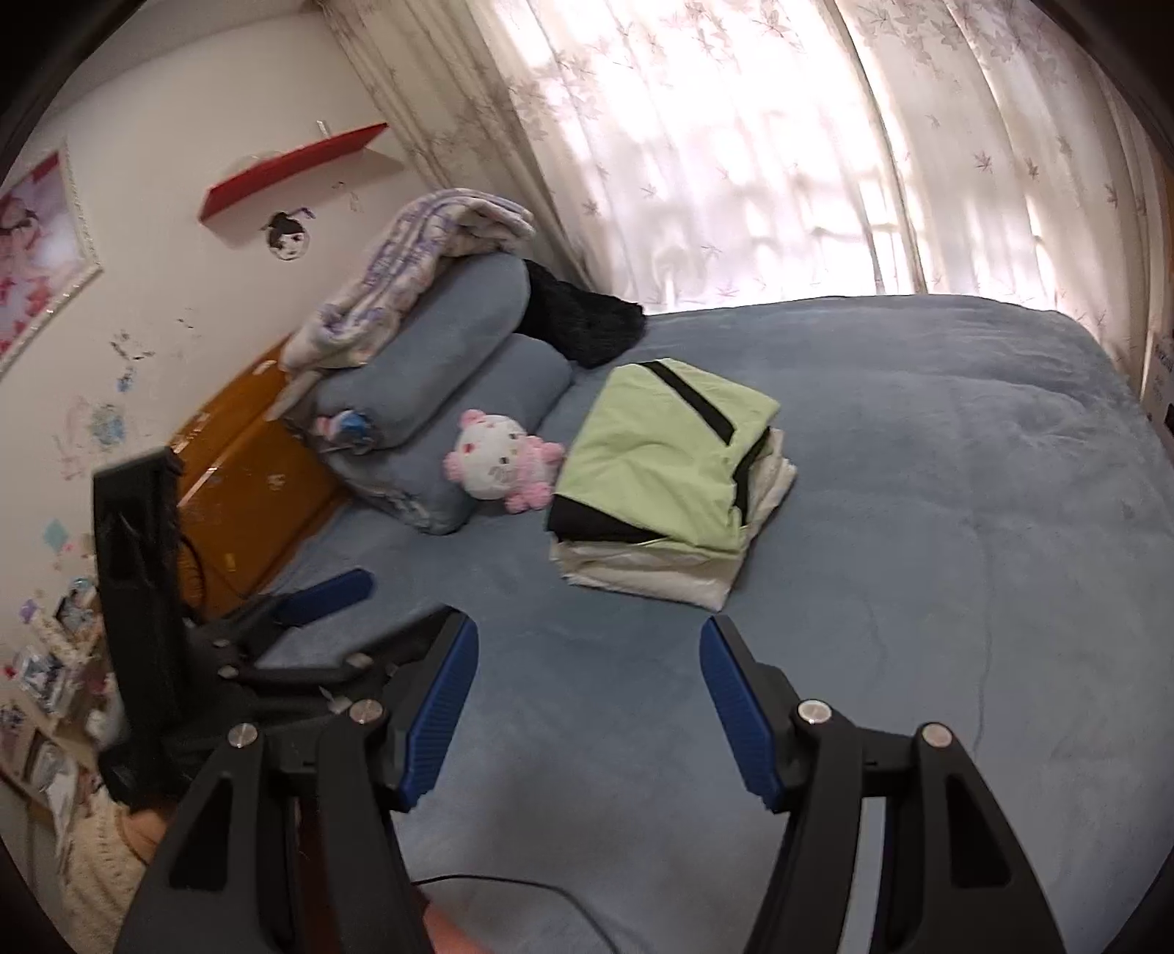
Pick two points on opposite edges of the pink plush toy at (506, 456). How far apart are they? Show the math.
True span ≈ 16.0 cm
Endpoints: (488, 499), (520, 424)
Span in the image = √((520 − 488)² + (499 − 424)²) = 82 px
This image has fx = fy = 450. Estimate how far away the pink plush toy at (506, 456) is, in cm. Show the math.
Depth = focal length × true span ÷ span in the image = 450 × 16.0 ÷ 82 = 87.8 cm
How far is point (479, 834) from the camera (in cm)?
42.4
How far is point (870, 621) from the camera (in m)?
0.452
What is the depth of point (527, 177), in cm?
113.0
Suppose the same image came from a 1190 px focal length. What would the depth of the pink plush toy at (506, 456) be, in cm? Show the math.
Depth = focal length × true span ÷ span in the image = 1190 × 16.0 ÷ 82 = 232.2 cm
